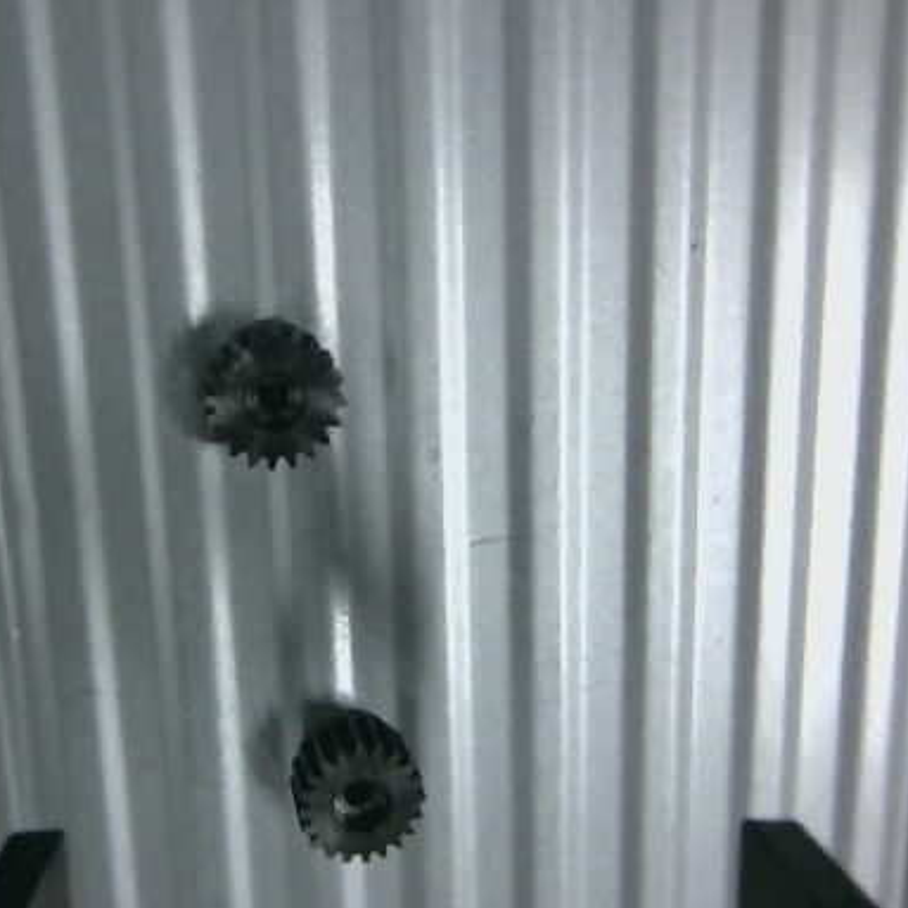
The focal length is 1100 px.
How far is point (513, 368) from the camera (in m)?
0.183
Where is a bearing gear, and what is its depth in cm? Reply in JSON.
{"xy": [354, 778], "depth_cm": 18.4}
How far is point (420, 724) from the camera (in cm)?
19.6
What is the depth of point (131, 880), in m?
0.198
